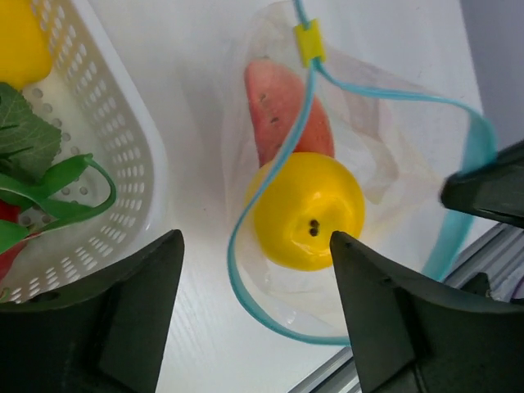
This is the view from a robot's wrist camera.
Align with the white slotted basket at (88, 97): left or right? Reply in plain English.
Left.
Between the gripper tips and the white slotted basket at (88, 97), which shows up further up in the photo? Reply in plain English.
The white slotted basket at (88, 97) is further up in the photo.
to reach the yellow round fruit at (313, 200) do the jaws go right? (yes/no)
yes
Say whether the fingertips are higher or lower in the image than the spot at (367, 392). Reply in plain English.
In the image, the fingertips appear higher than the spot at (367, 392).
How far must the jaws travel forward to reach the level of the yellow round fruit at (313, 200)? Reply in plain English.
Looks like 3.7 centimeters.
